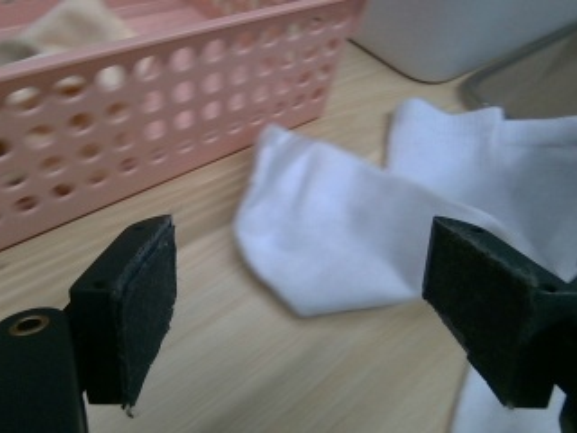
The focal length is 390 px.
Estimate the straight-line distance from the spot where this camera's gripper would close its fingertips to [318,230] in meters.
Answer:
0.082

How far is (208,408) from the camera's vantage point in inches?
5.61

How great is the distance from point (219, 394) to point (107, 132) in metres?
0.113

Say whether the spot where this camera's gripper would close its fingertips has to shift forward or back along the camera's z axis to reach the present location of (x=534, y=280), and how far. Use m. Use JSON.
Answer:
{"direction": "back", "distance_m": 0.043}

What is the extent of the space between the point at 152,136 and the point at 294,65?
0.271 feet

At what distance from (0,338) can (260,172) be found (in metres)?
0.159

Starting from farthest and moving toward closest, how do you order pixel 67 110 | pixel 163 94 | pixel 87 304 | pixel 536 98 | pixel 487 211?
pixel 536 98 → pixel 487 211 → pixel 163 94 → pixel 67 110 → pixel 87 304

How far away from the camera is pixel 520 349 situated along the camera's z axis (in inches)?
2.86

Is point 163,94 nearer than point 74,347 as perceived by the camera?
No

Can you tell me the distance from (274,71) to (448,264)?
0.459 feet

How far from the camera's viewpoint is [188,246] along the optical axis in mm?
184

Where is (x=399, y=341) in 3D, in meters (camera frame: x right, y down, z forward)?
(0.048, 0.054, 0.172)

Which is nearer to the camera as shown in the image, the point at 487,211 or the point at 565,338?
the point at 565,338

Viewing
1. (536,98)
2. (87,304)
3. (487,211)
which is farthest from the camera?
(536,98)

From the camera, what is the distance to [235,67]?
0.581 feet

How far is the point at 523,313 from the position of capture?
0.072m

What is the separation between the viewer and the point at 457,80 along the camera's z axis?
31.7 cm

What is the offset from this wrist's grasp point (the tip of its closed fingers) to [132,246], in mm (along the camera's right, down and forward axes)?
(-36, -1, -34)

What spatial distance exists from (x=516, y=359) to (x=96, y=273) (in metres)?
0.078

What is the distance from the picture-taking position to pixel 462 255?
88mm

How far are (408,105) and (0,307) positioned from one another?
25.3 centimetres

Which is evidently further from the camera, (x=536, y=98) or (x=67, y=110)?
(x=536, y=98)

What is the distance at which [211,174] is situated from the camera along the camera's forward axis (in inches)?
8.41

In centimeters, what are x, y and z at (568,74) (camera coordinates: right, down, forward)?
(24.0, -12.2, 34.7)

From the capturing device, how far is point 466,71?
1.053 ft

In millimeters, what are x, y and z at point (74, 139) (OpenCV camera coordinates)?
(-84, -30, 148)

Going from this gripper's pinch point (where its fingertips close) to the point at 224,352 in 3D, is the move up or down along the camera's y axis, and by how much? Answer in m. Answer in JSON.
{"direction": "down", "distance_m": 0.047}
